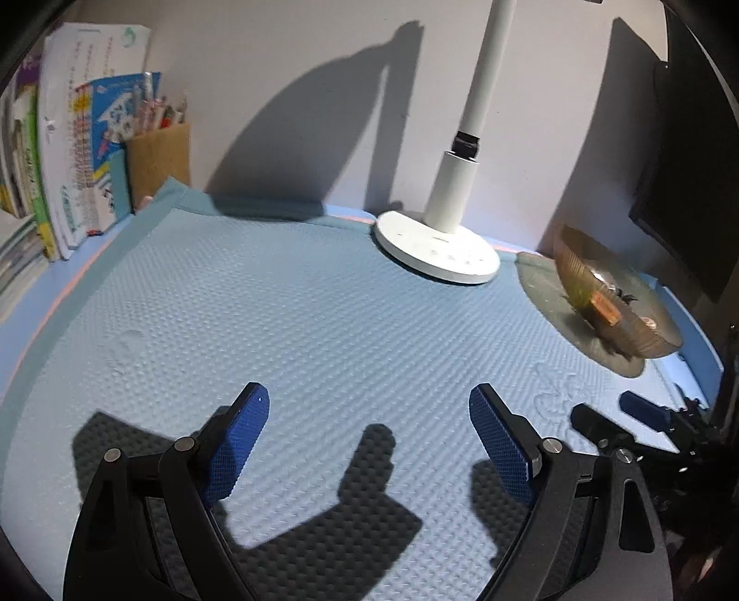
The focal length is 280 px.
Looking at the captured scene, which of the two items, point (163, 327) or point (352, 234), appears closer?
point (163, 327)

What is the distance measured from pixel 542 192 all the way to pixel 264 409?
1.611 ft

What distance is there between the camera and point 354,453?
5.31 inches

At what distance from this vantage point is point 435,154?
0.350m

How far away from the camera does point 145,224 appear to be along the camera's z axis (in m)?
0.242

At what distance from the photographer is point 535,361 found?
0.216 m

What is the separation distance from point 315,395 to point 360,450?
0.134 ft

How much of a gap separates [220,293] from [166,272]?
64 mm

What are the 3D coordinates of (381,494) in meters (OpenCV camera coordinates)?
(0.007, 0.092, 0.120)

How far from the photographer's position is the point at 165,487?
0.048m

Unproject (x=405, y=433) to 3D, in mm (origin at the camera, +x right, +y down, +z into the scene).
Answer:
(22, 71, 149)

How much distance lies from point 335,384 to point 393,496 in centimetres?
7.4

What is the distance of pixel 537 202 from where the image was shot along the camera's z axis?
390mm

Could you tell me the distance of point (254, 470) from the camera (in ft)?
0.378

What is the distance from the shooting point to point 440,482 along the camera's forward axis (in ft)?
0.421

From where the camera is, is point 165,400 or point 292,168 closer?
point 165,400

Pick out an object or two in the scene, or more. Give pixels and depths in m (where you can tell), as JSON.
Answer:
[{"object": "dark monitor", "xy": [688, 162]}, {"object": "brown pen holder", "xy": [160, 157], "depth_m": 0.245}, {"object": "amber ribbed glass bowl", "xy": [614, 324]}, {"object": "white desk lamp", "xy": [439, 250], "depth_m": 0.297}]

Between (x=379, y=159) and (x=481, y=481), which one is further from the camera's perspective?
(x=379, y=159)
